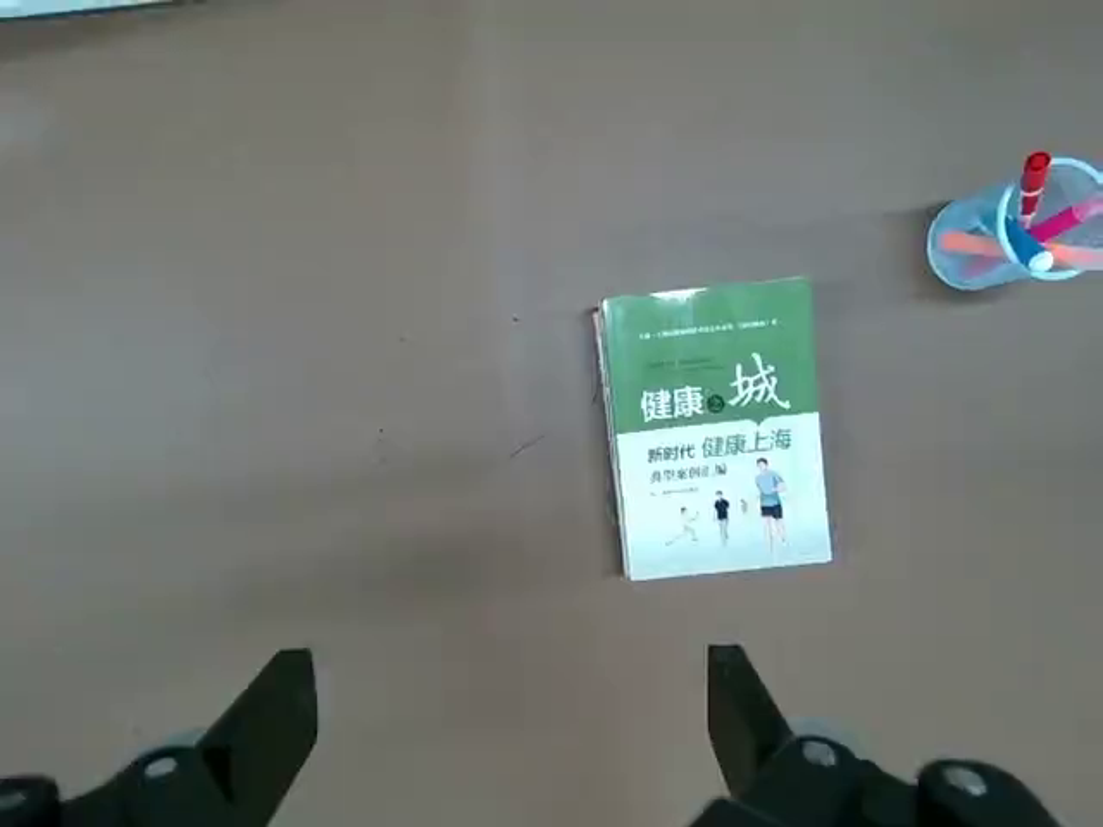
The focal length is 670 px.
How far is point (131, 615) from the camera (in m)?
0.607
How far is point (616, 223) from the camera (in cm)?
58.9
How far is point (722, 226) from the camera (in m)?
0.590
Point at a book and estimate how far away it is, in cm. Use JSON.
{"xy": [707, 369], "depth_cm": 55.5}
